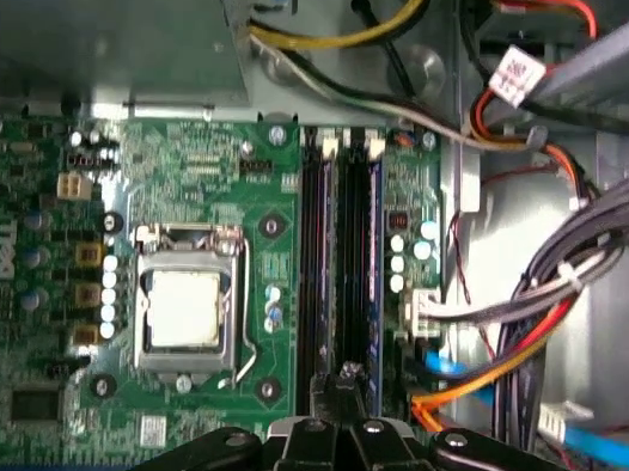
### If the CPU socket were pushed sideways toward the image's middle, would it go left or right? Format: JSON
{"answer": "right"}

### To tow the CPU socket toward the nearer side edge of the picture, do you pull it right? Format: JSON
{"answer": "no"}

